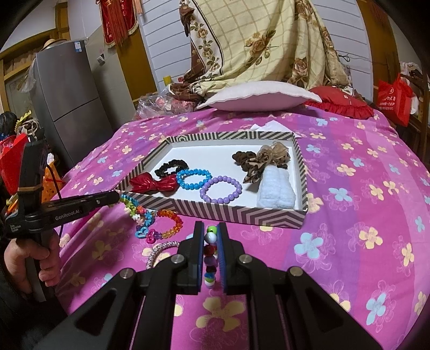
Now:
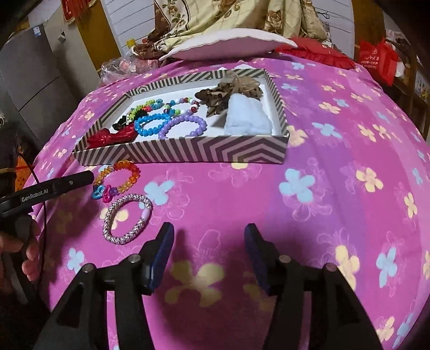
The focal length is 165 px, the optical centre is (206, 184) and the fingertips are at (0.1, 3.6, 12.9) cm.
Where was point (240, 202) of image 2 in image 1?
[264, 257]
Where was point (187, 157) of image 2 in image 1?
[226, 218]
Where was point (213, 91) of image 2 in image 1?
[251, 162]
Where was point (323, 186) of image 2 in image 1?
[328, 248]
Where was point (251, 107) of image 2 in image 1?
[281, 180]
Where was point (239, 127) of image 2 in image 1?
[270, 199]
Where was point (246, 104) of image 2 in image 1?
[277, 178]
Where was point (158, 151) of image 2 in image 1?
[202, 210]
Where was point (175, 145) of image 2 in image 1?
[218, 209]
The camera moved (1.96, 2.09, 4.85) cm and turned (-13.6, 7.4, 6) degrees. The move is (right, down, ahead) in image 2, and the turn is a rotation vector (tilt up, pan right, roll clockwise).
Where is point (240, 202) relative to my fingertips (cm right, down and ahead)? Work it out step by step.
In image 1: (264, 257)
Lens distortion: too large to triangulate
Depth by eye ≈ 14.7 cm
Right of the camera = (x - centre x) * depth / focal length = (240 - 206) * 14.7 / 165 = 3.0 cm
Down from the camera = (y - centre y) * depth / focal length = (202 - 184) * 14.7 / 165 = 1.6 cm
From the fingertips = (right, down, depth) - fingertips = (3.0, 1.6, 14.7) - (0.1, 3.6, 12.9) = (2.9, -2.0, 1.8) cm
Is that point where the fingertips would close? no
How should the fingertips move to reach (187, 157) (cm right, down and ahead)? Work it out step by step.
In image 1: (226, 218)
Lens distortion: small
With the camera's turn undone = (226, 218) rotated by (13.6, -7.4, -6) degrees = (206, 177)
Parallax in y = 177 - 157 = 20 px
Pixels from centre = 177 - 184 = -7 px
Depth = (focal length * move down - pixels from centre * move ahead) / parallax = (165 * 2.09 - (-7) * 4.85) / 20 = (344.85 - (-33.95)) / 20 = 378.8 / 20 = 18.9 cm
Right of the camera = (x - centre x) * depth / focal length = (187 - 206) * 18.9 / 165 = -2.2 cm
Down from the camera = (y - centre y) * depth / focal length = (157 - 184) * 18.9 / 165 = -3.1 cm
From the fingertips = (right, down, depth) - fingertips = (-2.2, -3.1, 18.9) - (0.1, 3.6, 12.9) = (-2.3, -6.7, 6.0) cm
Is that point where the fingertips would close? no
